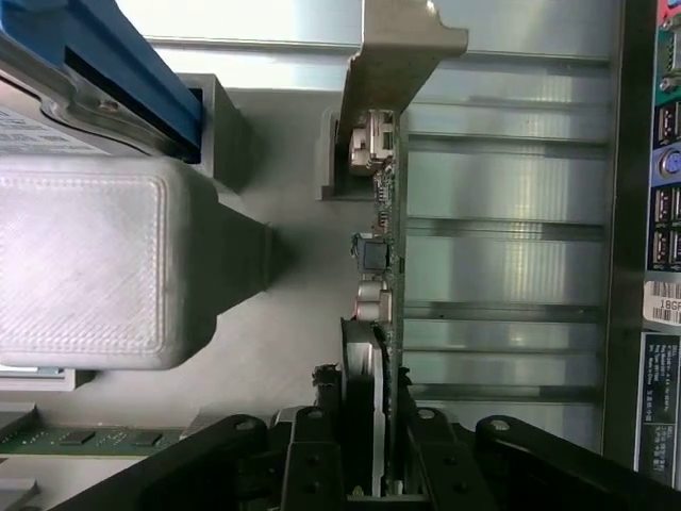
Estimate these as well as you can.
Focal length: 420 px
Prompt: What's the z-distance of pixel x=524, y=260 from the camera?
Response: 20.0 cm

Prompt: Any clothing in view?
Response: no

